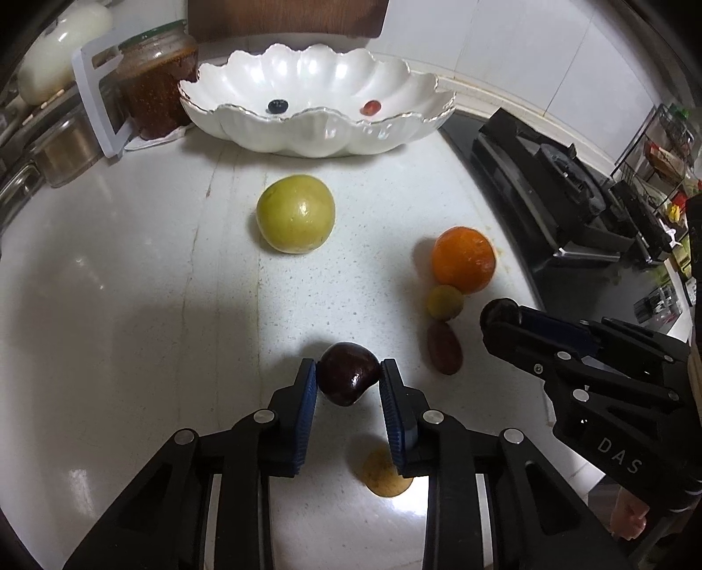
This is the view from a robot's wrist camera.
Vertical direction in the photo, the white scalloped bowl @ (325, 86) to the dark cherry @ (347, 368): down.
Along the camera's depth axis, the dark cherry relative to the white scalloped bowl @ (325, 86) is closer.
